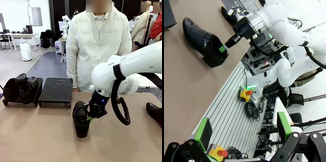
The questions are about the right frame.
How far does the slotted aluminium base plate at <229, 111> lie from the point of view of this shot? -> 0.800 m
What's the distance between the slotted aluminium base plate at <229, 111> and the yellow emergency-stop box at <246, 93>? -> 0.194 m
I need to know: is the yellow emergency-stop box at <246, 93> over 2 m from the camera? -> Nope
